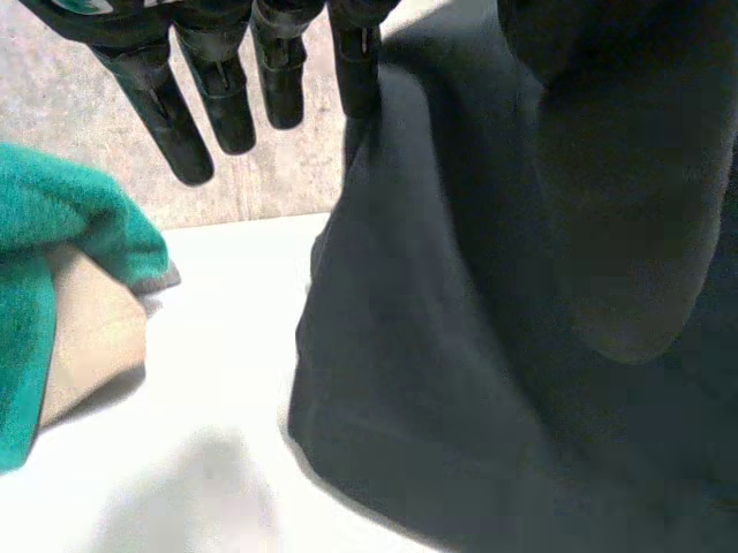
I want to know how far point (283, 532) is from the camera. Report lengths in inches. Maybe 7.3 in.
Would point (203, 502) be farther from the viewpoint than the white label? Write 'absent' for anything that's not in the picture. absent
